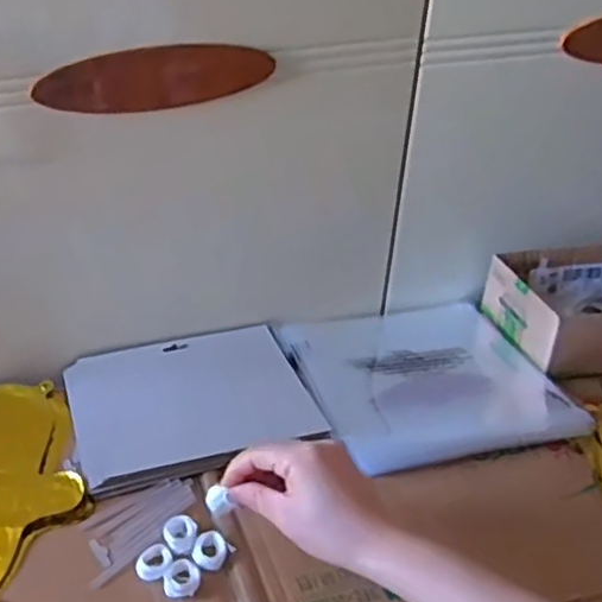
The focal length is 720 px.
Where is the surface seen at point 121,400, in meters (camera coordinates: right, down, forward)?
(-0.164, 0.091, 0.631)

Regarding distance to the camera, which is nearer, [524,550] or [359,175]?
[524,550]

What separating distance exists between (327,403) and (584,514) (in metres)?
0.217

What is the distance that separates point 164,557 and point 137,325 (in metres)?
0.270

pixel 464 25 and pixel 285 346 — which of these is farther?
pixel 464 25

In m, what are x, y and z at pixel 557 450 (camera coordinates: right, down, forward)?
(0.212, 0.127, 0.645)

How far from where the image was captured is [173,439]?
0.601 meters

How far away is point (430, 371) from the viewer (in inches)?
27.83

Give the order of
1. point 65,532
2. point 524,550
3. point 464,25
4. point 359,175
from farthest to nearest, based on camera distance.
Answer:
point 464,25, point 359,175, point 524,550, point 65,532

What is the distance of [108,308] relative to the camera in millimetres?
702

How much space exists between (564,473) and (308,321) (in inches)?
10.75

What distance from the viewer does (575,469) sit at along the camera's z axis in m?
0.630

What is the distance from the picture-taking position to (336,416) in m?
0.634

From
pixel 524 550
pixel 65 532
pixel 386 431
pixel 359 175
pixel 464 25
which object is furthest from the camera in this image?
pixel 464 25

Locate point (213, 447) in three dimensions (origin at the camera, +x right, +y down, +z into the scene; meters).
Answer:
(-0.076, 0.123, 0.596)

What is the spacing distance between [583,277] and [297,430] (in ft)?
1.258

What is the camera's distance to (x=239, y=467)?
1.543 ft

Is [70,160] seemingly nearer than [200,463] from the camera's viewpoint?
No

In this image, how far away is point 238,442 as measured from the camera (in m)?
0.600

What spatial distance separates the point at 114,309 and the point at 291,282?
7.15 inches

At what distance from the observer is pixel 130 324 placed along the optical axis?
2.335 ft

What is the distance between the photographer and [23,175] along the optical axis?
25.39 inches

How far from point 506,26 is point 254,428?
1.647 feet
